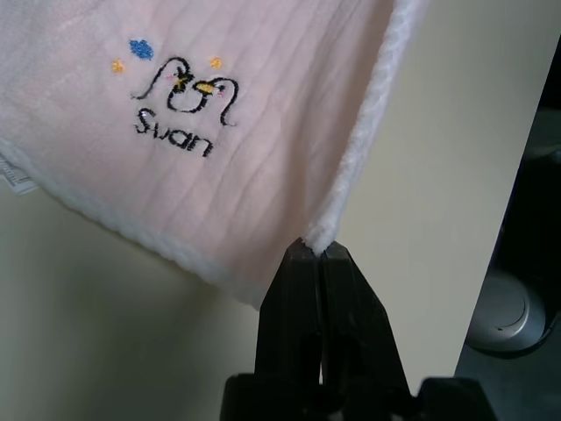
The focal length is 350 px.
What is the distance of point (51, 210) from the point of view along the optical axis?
0.533 feet

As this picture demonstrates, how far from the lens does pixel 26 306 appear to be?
15.6 cm

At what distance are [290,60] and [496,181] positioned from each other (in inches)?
6.67

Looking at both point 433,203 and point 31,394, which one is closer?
point 31,394

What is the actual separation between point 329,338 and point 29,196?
156 millimetres

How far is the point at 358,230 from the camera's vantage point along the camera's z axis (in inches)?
8.25

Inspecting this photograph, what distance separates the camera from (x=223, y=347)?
0.589ft

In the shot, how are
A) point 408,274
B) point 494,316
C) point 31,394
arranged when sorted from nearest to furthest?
point 31,394 → point 408,274 → point 494,316

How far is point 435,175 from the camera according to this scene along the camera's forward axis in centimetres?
23.0

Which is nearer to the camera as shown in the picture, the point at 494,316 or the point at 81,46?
the point at 81,46

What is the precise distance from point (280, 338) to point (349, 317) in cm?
1.6

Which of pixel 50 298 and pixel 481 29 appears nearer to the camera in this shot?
pixel 50 298

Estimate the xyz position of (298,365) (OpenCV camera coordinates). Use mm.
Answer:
(4, 31, 71)

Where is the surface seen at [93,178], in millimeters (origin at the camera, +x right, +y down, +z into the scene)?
(-90, -18, 167)

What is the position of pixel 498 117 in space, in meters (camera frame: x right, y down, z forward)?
(0.158, -0.071, 0.252)

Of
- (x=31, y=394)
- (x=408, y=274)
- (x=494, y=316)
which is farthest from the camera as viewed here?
(x=494, y=316)

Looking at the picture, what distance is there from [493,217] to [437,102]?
3.48 inches

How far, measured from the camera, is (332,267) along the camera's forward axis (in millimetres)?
95

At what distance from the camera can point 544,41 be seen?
0.902 feet

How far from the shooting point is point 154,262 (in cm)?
17.3

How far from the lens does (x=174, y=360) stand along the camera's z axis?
17.2cm

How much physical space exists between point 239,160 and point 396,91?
0.412 feet

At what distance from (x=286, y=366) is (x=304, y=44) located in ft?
0.55
